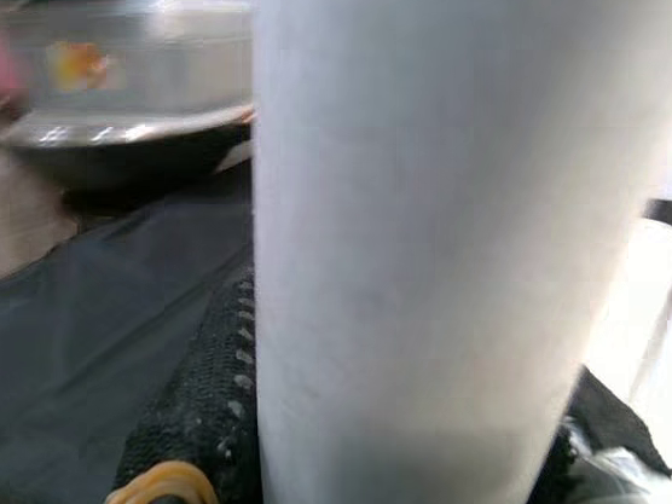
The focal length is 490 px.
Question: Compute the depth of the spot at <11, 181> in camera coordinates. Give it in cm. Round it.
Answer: Approximately 74 centimetres

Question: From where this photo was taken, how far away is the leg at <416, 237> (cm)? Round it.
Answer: Approximately 5 centimetres

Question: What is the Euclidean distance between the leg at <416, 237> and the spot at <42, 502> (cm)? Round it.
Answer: Approximately 27 centimetres

